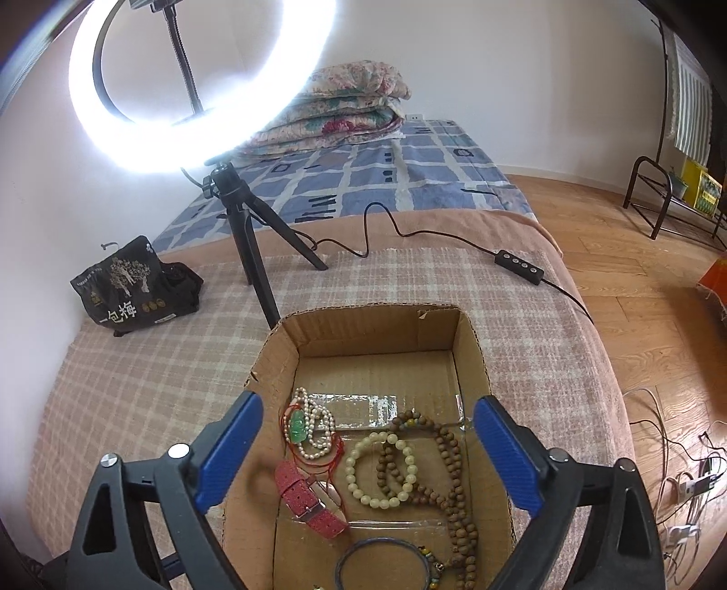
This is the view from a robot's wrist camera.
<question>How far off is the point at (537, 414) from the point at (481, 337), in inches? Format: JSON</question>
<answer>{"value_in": 3.9}</answer>
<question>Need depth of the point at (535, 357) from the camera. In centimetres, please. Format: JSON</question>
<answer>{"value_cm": 24.2}</answer>
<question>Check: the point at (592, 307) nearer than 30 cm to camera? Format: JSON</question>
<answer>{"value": false}</answer>
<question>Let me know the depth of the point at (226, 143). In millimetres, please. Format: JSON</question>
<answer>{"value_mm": 183}</answer>
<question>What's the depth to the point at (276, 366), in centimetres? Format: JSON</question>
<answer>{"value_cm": 23.5}</answer>
